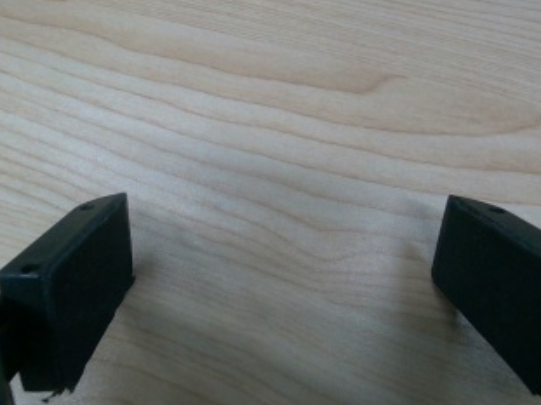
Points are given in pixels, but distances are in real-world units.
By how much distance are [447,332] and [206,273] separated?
0.06 m

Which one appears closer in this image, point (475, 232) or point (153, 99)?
point (475, 232)

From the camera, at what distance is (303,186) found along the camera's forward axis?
0.375 feet

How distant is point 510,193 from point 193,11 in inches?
5.12

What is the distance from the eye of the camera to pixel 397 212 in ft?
0.37

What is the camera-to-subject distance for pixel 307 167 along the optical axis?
117mm

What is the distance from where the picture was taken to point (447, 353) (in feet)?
0.31

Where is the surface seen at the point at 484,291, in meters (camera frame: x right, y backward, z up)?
(0.042, -0.077, -0.017)

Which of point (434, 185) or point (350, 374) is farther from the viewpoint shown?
point (434, 185)

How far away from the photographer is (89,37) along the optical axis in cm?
14.0

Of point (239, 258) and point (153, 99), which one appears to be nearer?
point (239, 258)

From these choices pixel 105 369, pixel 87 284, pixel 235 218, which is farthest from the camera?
pixel 235 218

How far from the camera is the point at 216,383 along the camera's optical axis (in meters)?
0.09

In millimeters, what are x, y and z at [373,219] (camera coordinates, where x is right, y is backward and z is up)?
(29, -111, -5)

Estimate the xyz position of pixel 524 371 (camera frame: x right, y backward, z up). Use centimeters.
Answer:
(4.4, -6.8, -2.9)

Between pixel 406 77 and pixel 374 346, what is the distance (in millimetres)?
93

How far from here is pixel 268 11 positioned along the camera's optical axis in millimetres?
150

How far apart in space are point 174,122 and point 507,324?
0.10m

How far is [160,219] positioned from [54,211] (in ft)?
0.10

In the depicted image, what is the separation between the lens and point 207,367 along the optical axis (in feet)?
0.30

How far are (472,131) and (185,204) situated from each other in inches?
3.74

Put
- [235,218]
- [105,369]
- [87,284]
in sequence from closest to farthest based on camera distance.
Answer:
[87,284] < [105,369] < [235,218]

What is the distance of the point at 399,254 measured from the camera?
0.11 meters
